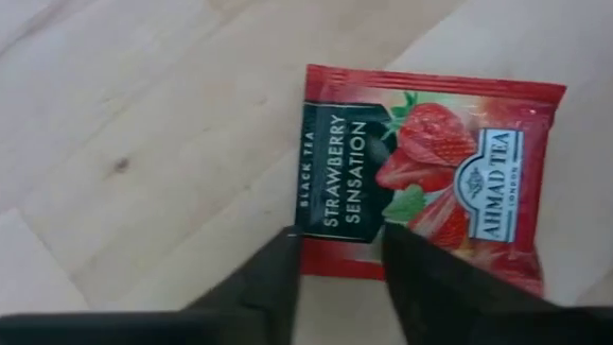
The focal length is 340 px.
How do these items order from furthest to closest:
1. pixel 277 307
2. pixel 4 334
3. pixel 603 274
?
pixel 603 274 > pixel 277 307 > pixel 4 334

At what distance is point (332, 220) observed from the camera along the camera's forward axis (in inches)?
3.23

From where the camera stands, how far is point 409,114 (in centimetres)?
7.9

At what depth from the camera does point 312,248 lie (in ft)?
0.278

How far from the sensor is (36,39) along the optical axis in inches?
3.68

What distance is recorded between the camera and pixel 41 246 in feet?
0.315

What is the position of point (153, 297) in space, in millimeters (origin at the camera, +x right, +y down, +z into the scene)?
(-43, 35, 95)

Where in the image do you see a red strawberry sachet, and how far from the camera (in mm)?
[423,170], 79 mm

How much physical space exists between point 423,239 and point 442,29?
0.056 m

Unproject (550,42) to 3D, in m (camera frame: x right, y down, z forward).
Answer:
(0.065, -0.034, 0.090)

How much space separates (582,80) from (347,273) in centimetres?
8.1

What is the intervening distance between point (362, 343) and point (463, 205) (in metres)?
0.044

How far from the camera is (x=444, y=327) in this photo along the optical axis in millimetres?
67

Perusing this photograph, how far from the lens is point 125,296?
0.314 ft

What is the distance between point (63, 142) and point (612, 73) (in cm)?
15.0

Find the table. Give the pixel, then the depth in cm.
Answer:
[124,138], 9.4 cm

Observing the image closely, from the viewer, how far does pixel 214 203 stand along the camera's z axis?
0.094 m

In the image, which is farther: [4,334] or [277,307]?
[277,307]

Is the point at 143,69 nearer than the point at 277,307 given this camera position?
No
